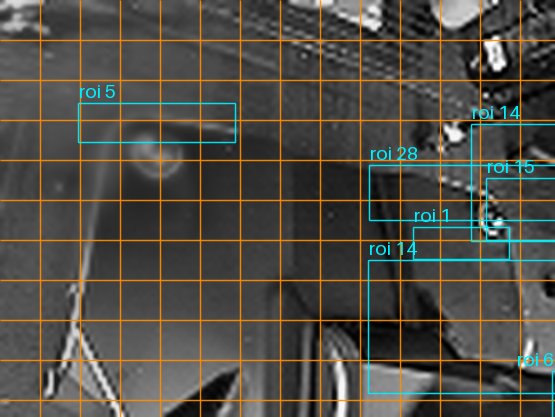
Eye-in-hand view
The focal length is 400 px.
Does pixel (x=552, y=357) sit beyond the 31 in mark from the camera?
Yes

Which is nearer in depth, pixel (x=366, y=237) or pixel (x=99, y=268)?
Pixel (x=99, y=268) is in front.

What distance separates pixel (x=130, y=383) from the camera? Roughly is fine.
Depth: 15 in.

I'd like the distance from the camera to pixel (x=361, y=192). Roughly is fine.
25 in.

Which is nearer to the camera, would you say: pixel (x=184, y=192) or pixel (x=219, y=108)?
Pixel (x=184, y=192) is closer to the camera.

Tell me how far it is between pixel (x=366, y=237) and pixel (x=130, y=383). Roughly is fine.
It's about 14 in.

